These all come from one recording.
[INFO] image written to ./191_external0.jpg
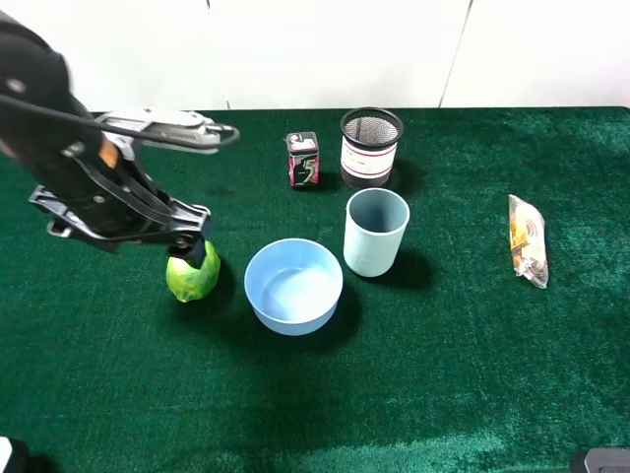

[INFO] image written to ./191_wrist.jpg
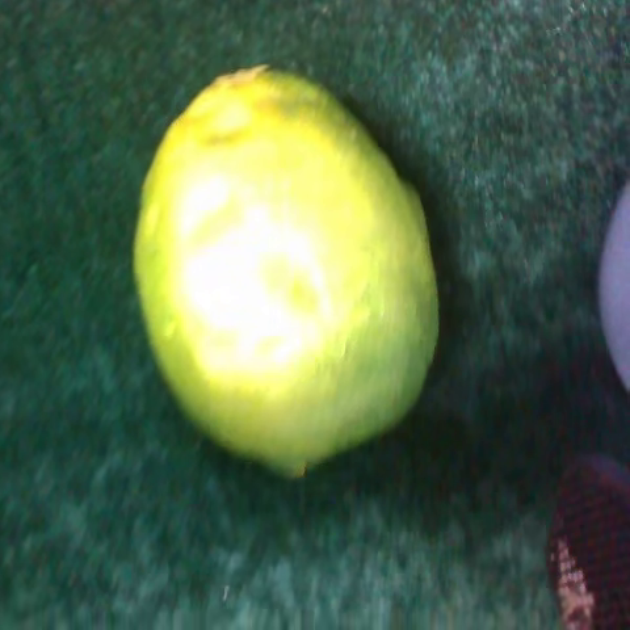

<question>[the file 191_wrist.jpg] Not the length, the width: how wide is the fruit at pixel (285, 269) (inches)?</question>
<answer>2.4 in</answer>
